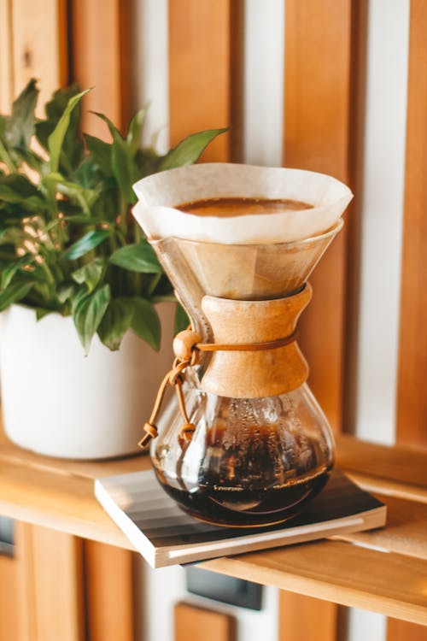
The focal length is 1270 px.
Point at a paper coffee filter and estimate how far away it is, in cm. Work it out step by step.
Position in the image: (236, 186)
Endpoints: (137, 203), (348, 202)
Size in pixels = √((348 - 137)² + (203 - 202)²) = 211 px
Actual size ≈ 15.6 cm
Distance = focal length × actual size / size in pixels = 1270 × 15.6 / 211 = 93.9 cm
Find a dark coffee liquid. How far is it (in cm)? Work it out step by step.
Position in the image: (246, 488)
Endpoints: (167, 493), (324, 483)
Size in pixels = √((324 - 167)² + (493 - 483)²) = 157 px
Actual size ≈ 11.1 cm
Distance = focal length × actual size / size in pixels = 1270 × 11.1 / 157 = 89.8 cm
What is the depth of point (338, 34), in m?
1.046
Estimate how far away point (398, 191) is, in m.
1.062
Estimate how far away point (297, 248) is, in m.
0.866
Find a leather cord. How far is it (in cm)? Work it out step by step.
Position in the image: (178, 383)
Endpoints: (138, 443), (295, 330)
Size in pixels = √((295 - 138)² + (443 - 330)²) = 193 px
Actual size ≈ 13.7 cm
Distance = focal length × actual size / size in pixels = 1270 × 13.7 / 193 = 90.2 cm
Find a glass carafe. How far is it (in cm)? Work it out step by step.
Position in the image: (242, 391)
Endpoints: (244, 526), (283, 170)
Size in pixels = √((283 - 244)² + (526 - 170)²) = 358 px
Actual size ≈ 25.3 cm
Distance = focal length × actual size / size in pixels = 1270 × 25.3 / 358 = 89.8 cm
